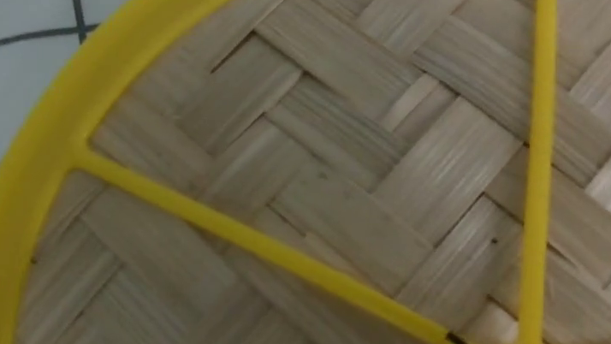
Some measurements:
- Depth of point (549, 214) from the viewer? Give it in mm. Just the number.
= 144
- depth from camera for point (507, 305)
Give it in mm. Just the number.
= 140
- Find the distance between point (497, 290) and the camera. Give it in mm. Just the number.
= 140
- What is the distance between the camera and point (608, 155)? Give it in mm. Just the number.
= 148
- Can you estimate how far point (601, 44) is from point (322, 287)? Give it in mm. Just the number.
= 72
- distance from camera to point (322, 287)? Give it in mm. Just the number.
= 138
